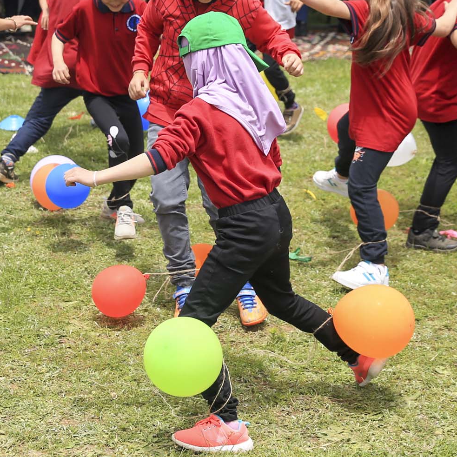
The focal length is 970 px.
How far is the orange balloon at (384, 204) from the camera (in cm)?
546.1
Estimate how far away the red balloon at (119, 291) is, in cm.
443.0
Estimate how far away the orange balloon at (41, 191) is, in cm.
566.4
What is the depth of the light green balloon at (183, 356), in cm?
333.0
